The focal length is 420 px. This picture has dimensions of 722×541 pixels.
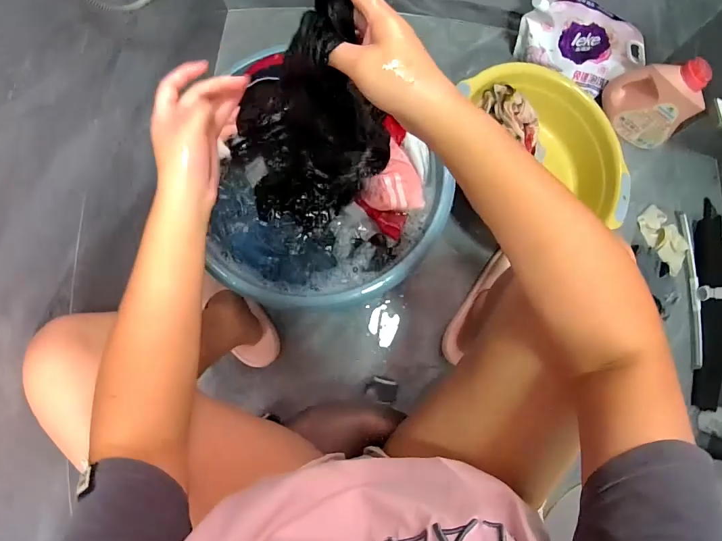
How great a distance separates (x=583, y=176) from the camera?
782 millimetres

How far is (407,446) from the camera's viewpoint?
44.6 cm

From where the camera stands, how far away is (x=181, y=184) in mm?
321

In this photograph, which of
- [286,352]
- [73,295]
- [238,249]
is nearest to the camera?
[73,295]

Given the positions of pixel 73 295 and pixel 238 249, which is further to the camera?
pixel 238 249

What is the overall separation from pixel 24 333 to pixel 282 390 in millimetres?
491

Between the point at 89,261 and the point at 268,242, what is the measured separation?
0.28 m

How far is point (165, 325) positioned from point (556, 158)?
2.666 feet

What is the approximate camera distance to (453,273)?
79.1 centimetres

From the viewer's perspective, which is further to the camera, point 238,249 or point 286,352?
point 286,352

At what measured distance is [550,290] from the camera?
26.9cm

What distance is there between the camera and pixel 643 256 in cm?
82.3

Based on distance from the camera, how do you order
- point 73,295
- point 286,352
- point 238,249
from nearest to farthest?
point 73,295
point 238,249
point 286,352

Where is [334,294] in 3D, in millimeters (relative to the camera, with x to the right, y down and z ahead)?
(-40, 36, 645)

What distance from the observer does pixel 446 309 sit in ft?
2.58

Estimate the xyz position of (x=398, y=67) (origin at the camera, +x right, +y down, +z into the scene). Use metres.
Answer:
(0.029, -0.133, 0.252)

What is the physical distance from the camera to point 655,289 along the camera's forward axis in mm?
773

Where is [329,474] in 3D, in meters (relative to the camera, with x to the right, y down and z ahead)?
(-0.022, 0.175, 0.329)

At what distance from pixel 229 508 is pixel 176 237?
0.726 ft

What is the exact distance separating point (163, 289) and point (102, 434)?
13.5cm

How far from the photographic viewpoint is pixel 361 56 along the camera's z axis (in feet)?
0.82

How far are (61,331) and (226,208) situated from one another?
1.225ft
